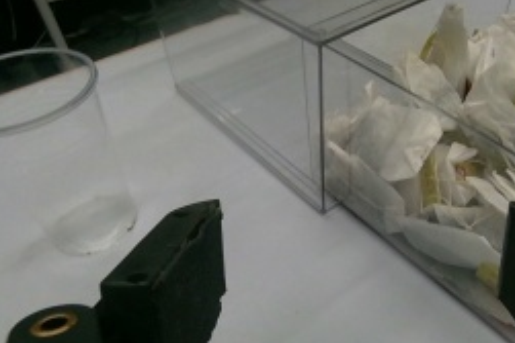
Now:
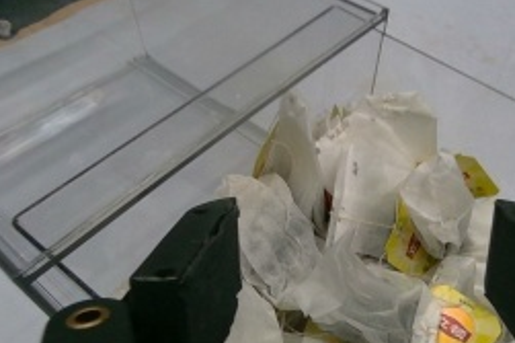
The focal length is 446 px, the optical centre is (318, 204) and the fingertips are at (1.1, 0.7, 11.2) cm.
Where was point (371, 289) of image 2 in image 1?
[504, 108]
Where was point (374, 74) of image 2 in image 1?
[507, 5]
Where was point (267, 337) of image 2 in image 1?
[431, 130]
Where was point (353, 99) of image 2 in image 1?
[491, 22]
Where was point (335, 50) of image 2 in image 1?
out of view
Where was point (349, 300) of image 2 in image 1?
[488, 114]
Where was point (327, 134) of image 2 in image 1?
[471, 39]
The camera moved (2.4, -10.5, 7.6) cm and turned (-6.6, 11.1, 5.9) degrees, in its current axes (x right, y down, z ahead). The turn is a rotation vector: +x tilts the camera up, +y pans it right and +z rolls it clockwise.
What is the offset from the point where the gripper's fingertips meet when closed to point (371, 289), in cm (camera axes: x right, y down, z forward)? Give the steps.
In image 1: (504, 108)
Lens distortion: small
With the camera's turn undone = (504, 108) rotated by (6.6, -11.1, -5.9) degrees = (401, 46)
Disparity in y = 46 - 289 = -243 px
Pixels from centre = 46 - 204 = -158 px
Depth = (focal length * move down - pixels from centre * move ahead) / disparity = (446 * (-10.5) - (-158) * 7.6) / (-243) = (-4683 - (-1200.8)) / (-243) = -3482.2 / (-243) = 14.3 cm
Right of the camera = (x - centre x) * depth / focal length = (371 - 318) * 14.3 / 446 = 1.7 cm
Down from the camera = (y - centre y) * depth / focal length = (289 - 204) * 14.3 / 446 = 2.7 cm
From the fingertips = (right, down, depth) - fingertips = (1.7, 2.7, 14.3) - (1.1, 0.7, 11.2) = (0.6, 2.0, 3.1) cm
If I closed now, would that point be between the fingertips? no
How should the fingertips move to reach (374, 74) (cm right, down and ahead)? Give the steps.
In image 1: (507, 5)
Lens distortion: small
With the camera's turn undone = (507, 5) rotated by (6.6, -11.1, -5.9) degrees = (396, -61)
Disparity in y = -61 - 74 = -135 px
Pixels from centre = -61 - 204 = -265 px
Depth = (focal length * move down - pixels from centre * move ahead) / disparity = (446 * (-10.5) - (-265) * 7.6) / (-135) = (-4683 - (-2014)) / (-135) = -2669 / (-135) = 19.8 cm
Right of the camera = (x - centre x) * depth / focal length = (374 - 318) * 19.8 / 446 = 2.5 cm
Down from the camera = (y - centre y) * depth / focal length = (74 - 204) * 19.8 / 446 = -5.8 cm
From the fingertips = (right, down, depth) - fingertips = (2.5, -5.8, 19.8) - (1.1, 0.7, 11.2) = (1.4, -6.5, 8.6) cm
If I closed now, would that point be between the fingertips? no
